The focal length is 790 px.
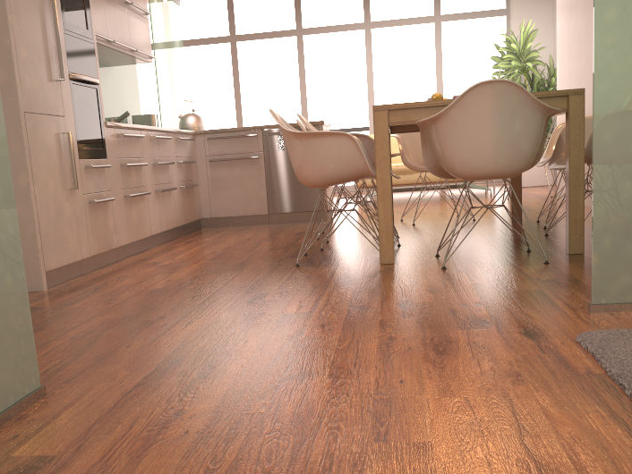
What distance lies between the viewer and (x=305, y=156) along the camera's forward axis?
429 cm

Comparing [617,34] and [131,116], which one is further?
[131,116]

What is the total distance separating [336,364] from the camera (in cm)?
220

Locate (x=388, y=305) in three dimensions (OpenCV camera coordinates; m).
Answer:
(0.28, 0.26, 3.03)

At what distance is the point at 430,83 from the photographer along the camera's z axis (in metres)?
12.2

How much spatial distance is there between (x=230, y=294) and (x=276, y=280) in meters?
0.39

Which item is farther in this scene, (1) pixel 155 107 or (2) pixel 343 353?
(1) pixel 155 107

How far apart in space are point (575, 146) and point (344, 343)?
2124 millimetres

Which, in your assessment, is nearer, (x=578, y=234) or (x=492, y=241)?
(x=578, y=234)

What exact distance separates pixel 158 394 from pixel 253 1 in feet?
36.2

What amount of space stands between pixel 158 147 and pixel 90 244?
5.65 ft

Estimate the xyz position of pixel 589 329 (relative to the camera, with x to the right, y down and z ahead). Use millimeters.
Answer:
(834, 285, 2438)

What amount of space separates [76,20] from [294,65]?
7.74 m

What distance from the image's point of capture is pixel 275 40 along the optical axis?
12.3m

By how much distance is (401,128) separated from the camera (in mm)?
6066

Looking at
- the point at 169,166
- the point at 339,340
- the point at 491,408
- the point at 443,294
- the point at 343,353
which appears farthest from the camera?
the point at 169,166

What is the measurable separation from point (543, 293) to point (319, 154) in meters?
1.61

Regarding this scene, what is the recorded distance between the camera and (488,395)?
1836 mm

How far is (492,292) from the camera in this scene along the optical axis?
3.18 metres

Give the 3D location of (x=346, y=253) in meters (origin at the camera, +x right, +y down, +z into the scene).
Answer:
(0.18, 0.10, 4.76)

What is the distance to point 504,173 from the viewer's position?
3856 mm

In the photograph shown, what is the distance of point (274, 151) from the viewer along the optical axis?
24.1 feet

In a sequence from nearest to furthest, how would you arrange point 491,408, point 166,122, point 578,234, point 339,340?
point 491,408 → point 339,340 → point 578,234 → point 166,122
